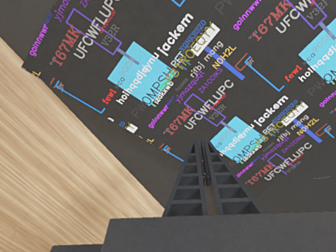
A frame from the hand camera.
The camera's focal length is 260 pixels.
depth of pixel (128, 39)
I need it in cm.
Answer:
approx. 15.1 centimeters
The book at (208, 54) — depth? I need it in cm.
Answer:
approx. 15.6 centimeters
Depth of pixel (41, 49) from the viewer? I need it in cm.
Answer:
approx. 15.4 centimeters
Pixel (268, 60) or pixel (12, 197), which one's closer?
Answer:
pixel (268, 60)
